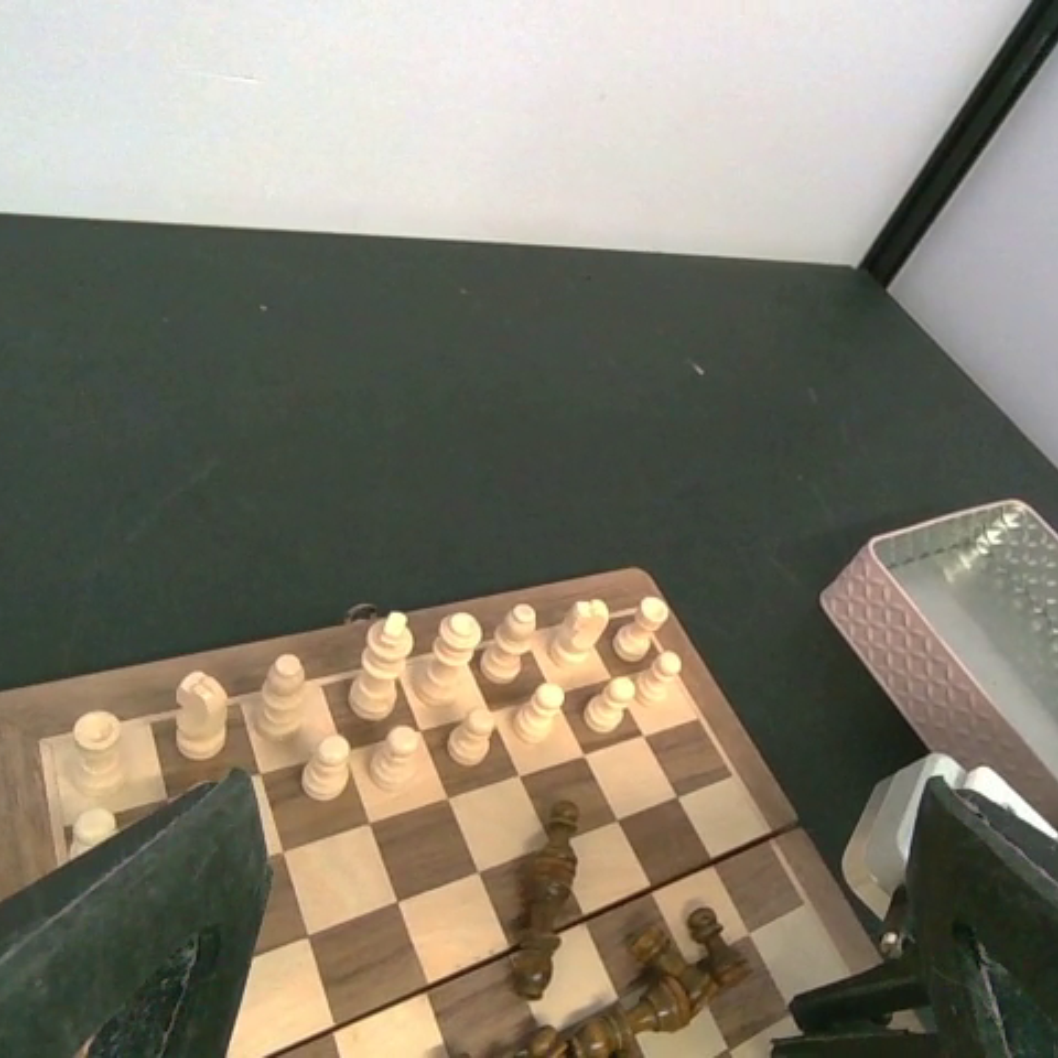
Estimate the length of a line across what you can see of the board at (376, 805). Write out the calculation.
Actual size ≈ 14.3 cm
Edges: (341, 627), (414, 995)
Size in pixels = √((414 - 341)² + (995 - 627)²) = 375 px
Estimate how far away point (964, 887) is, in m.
0.08
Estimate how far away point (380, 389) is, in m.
0.50
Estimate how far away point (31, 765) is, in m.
0.28
